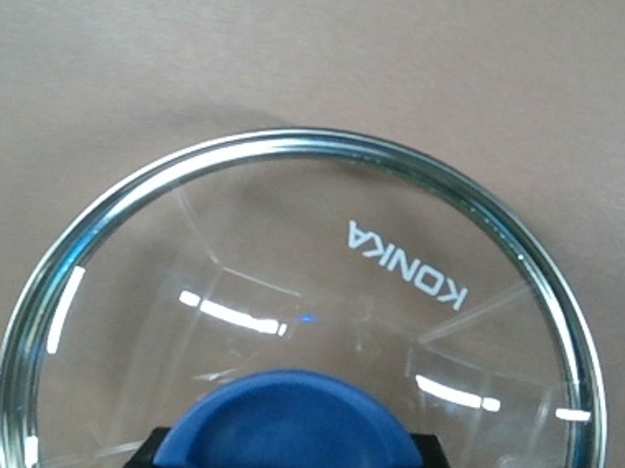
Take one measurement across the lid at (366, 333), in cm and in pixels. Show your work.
Real size ~ 16.1 cm
Edge pixels: (10, 322), (589, 340)
Size in the image = sqrt((589 - 10)**2 + (340 - 322)**2) = 579 px
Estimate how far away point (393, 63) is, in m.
0.221
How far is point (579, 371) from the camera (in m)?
0.178
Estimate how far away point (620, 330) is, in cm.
23.6
